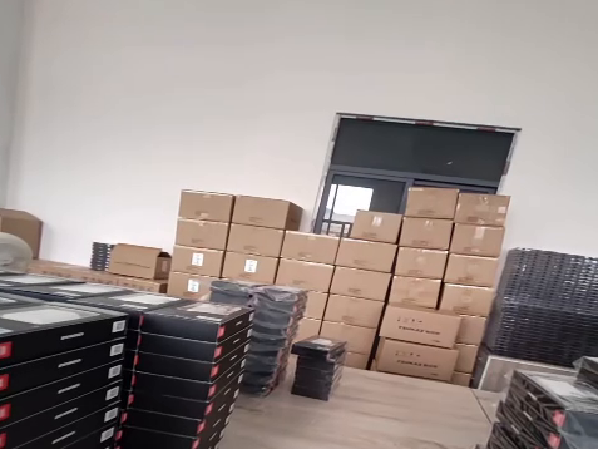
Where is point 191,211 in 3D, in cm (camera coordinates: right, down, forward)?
(-70.6, -9.0, 285.6)

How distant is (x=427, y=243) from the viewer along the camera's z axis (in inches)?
87.64

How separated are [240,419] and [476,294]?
6.046ft

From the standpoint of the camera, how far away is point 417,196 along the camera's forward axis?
2222 millimetres

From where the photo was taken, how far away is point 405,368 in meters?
1.911

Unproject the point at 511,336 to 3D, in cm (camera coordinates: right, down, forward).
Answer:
(125.5, 85.2, 213.0)

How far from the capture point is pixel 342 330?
7.839 feet

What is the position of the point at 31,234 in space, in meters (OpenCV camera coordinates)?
(-2.116, 0.138, 3.457)

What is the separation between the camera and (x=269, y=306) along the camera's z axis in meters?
0.856

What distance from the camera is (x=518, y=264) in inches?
91.84

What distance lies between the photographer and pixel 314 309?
7.819ft

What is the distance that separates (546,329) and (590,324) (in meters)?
0.278

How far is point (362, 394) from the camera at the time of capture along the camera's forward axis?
3.089ft

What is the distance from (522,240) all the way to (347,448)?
2193mm

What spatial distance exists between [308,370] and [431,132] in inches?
92.49

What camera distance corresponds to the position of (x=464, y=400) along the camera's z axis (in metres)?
0.946
